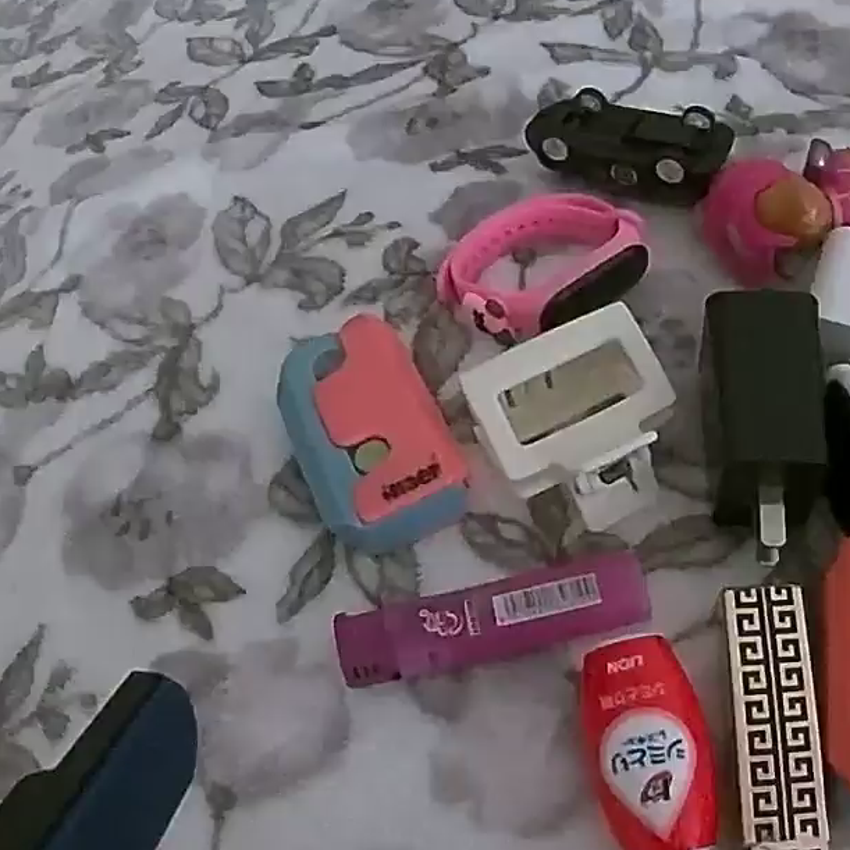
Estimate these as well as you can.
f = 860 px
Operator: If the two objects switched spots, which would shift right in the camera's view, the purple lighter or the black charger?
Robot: the purple lighter
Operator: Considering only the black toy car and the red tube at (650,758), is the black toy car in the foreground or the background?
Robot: the background
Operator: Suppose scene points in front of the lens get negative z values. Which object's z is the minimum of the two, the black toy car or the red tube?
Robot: the black toy car
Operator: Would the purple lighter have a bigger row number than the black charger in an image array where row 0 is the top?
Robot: yes
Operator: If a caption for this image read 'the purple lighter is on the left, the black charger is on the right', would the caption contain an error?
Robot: no
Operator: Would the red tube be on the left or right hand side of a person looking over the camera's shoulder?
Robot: right
